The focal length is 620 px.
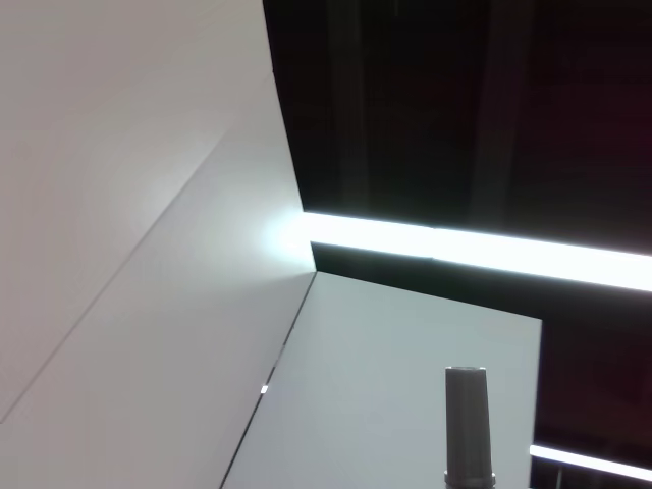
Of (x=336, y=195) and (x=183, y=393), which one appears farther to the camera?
(x=336, y=195)

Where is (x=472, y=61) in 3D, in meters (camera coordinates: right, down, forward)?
(0.684, -0.829, 2.789)

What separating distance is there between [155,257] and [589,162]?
8.929 ft

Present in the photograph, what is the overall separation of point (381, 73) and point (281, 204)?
7.210 feet

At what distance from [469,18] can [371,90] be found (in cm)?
62.4

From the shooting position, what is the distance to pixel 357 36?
2.921m

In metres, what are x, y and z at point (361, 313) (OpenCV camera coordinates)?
(0.076, 0.119, 1.108)

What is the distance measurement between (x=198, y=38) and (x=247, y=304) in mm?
381

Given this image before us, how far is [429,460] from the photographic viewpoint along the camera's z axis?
879 millimetres

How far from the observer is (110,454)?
2.072 feet

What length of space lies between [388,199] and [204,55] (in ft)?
9.741

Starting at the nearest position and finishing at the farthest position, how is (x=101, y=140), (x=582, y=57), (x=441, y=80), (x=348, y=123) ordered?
1. (x=101, y=140)
2. (x=582, y=57)
3. (x=441, y=80)
4. (x=348, y=123)

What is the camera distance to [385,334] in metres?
1.065

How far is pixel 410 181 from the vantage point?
11.371 ft

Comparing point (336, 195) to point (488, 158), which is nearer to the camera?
point (488, 158)

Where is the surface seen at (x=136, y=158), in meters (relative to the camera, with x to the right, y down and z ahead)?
(-0.181, -0.088, 0.618)

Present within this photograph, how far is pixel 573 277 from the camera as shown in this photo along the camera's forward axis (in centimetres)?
312.2

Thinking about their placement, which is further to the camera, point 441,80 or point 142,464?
point 441,80

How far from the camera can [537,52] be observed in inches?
104.30

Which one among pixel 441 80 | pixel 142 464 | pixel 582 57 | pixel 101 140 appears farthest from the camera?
pixel 441 80

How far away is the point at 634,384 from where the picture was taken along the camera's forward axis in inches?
149.30

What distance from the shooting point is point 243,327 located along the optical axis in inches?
35.66

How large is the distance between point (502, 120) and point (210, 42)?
97.19 inches
